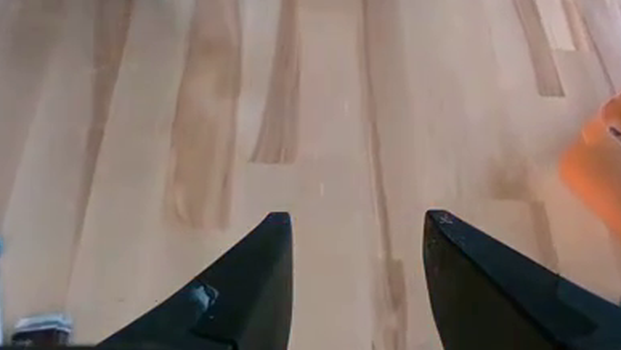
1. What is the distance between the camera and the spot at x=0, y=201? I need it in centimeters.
31.6
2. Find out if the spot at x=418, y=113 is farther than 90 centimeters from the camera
No
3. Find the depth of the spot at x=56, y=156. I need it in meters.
0.335
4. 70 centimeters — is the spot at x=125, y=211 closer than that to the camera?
Yes
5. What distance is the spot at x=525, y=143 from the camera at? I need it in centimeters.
39.1
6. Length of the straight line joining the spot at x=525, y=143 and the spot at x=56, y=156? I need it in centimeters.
33.0
